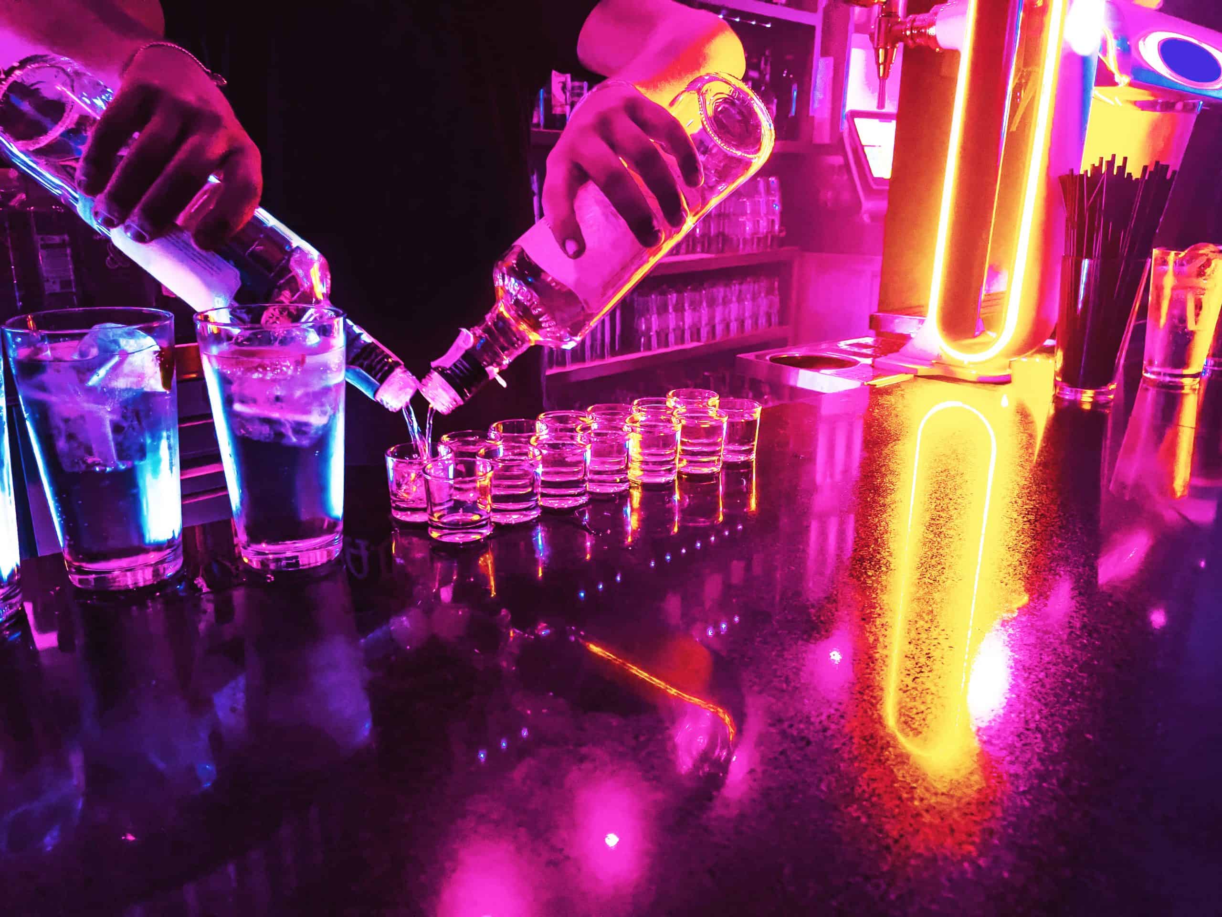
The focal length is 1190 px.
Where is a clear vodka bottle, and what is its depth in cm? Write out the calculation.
Pixel: (609, 252)
Opposite edges: (430, 401), (760, 103)
Size in the image = sqrt((760 - 430)^2 + (401 - 103)^2) = 445 px
True size ≈ 30.2 cm
Depth = focal length * true size / size in the image = 1190 * 30.2 / 445 = 80.8 cm
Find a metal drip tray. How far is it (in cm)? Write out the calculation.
Pixel: (815, 365)
Opposite edges: (738, 369), (885, 347)
Size in the image = sqrt((885 - 738)^2 + (369 - 347)^2) = 149 px
True size ≈ 18.4 cm
Depth = focal length * true size / size in the image = 1190 * 18.4 / 149 = 147.0 cm
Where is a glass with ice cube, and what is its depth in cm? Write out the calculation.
Pixel: (279, 427)
Opposite edges: (267, 307), (296, 569)
Size in the image = sqrt((296 - 267)^2 + (569 - 307)^2) = 264 px
True size ≈ 13.0 cm
Depth = focal length * true size / size in the image = 1190 * 13.0 / 264 = 58.6 cm
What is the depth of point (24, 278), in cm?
143.2
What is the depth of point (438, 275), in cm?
106.6
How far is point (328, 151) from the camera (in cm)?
100.3
